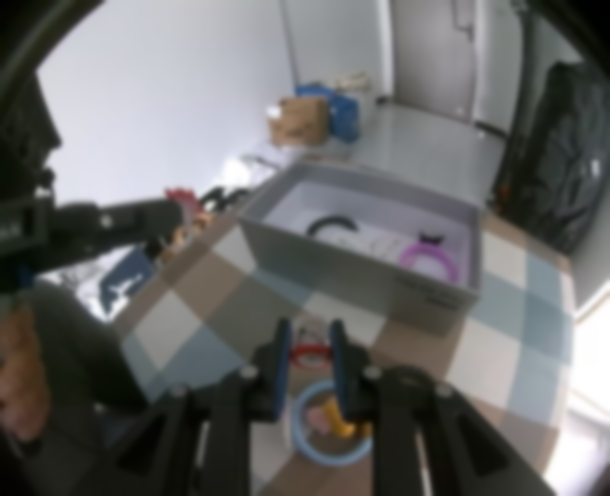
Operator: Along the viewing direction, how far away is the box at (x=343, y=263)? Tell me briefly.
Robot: It's about 6.0in away.
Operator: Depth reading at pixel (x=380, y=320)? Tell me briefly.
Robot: The depth is 7.0in.
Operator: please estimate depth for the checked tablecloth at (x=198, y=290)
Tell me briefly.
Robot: Its depth is about 8.4in.
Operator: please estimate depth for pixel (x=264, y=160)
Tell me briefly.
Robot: I'd say 42.8in.
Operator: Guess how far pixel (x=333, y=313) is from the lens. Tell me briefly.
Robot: The depth is 7.3in.
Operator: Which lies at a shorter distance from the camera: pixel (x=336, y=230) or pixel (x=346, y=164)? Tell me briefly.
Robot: That's pixel (x=336, y=230).
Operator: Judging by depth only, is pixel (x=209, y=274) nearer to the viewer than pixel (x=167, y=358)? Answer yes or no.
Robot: no
